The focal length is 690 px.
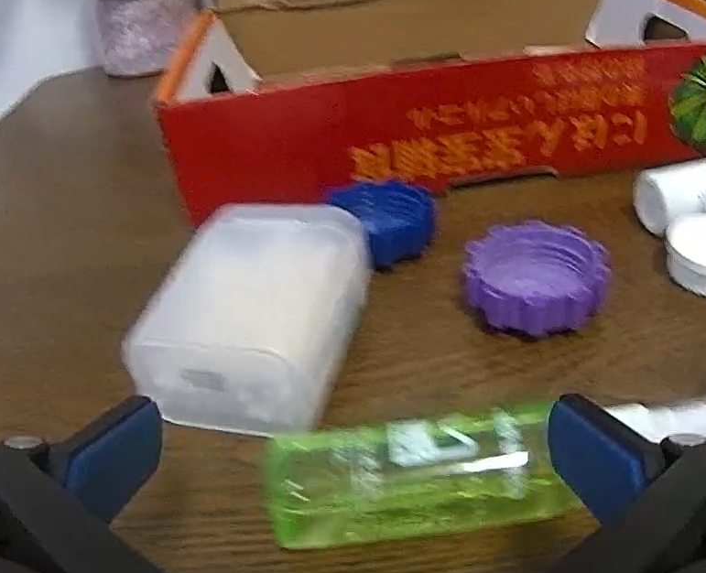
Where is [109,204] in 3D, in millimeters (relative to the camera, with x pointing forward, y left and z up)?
(393, 147, 48)

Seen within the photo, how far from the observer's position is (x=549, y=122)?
1.069 feet

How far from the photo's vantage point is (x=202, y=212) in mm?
340

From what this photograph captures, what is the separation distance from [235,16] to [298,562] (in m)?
0.431

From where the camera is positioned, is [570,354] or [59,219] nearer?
[570,354]

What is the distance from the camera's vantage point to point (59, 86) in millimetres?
655

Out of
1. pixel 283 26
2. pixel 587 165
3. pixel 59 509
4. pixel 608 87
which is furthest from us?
pixel 283 26

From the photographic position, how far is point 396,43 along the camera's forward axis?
52.0cm

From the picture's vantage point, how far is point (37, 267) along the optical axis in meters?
0.342

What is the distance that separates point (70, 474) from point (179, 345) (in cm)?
10.5

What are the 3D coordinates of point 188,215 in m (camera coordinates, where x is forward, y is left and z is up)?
(0.341, 0.084, 0.036)

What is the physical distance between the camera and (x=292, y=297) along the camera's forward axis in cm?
22.9

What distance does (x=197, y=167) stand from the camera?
325 millimetres

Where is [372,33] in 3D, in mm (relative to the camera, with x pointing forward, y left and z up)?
(515, -15, 200)

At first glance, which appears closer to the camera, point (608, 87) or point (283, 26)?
point (608, 87)

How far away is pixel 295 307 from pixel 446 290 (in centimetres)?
8.0

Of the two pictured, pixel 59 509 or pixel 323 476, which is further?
pixel 323 476

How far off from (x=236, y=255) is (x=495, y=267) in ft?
0.315

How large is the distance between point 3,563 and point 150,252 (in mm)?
288

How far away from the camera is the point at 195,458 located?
221 mm

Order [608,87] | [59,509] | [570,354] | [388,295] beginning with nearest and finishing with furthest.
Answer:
[59,509] < [570,354] < [388,295] < [608,87]

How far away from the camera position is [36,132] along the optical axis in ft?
1.763

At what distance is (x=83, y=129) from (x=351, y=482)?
452 mm
